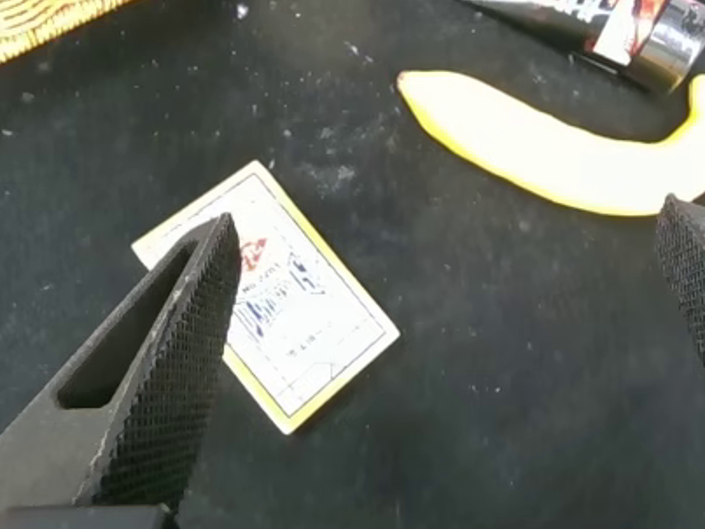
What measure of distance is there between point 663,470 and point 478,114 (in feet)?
0.622

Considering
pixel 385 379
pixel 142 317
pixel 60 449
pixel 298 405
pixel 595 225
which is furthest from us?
pixel 595 225

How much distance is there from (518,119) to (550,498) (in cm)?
17.2

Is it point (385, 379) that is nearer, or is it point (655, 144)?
point (385, 379)

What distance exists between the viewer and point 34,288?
0.233 meters

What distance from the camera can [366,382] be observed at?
0.806ft

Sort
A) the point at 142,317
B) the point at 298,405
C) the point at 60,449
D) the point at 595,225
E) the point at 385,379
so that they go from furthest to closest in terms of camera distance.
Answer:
1. the point at 595,225
2. the point at 385,379
3. the point at 298,405
4. the point at 142,317
5. the point at 60,449

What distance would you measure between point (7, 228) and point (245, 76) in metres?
0.117

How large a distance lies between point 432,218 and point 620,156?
95 millimetres

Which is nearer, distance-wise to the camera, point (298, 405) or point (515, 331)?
point (298, 405)

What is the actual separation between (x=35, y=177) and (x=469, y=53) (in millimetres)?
210

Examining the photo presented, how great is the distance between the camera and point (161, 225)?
0.231 meters

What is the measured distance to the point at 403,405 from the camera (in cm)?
24.6

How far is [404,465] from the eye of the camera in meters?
0.241

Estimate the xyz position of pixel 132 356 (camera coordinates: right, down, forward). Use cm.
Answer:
(-3.2, 1.4, 8.8)

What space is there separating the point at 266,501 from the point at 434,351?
0.303 feet

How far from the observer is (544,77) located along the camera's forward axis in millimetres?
294

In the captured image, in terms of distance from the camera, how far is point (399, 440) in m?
0.243

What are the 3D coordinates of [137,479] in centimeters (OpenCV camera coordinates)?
(-2.8, 2.8, 7.7)

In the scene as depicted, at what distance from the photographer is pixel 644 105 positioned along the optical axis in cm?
30.2

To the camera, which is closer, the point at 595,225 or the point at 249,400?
the point at 249,400

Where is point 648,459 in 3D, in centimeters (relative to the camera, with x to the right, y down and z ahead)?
(14.0, 9.3, 25.9)

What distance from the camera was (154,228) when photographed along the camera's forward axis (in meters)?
0.245
